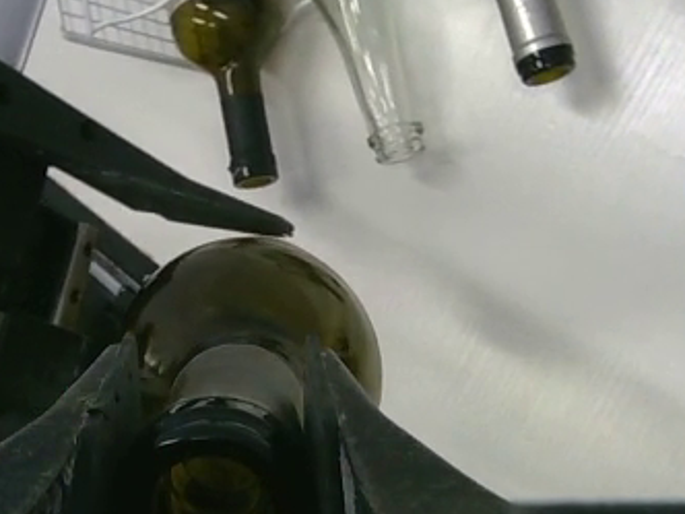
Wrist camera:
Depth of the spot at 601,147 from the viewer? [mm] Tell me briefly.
Its depth is about 443 millimetres.

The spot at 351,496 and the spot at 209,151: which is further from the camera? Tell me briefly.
The spot at 209,151 is further.

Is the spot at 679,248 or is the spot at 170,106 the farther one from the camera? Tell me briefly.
The spot at 170,106, by depth.

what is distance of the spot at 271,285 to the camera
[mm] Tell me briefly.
Its depth is about 194 millimetres.

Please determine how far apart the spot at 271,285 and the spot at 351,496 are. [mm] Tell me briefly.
They're about 117 millimetres apart.

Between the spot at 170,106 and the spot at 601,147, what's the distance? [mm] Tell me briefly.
roughly 328 millimetres

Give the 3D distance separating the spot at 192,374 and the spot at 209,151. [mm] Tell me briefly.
Looks like 486 millimetres.

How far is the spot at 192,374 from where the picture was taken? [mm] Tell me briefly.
Looks like 125 millimetres.

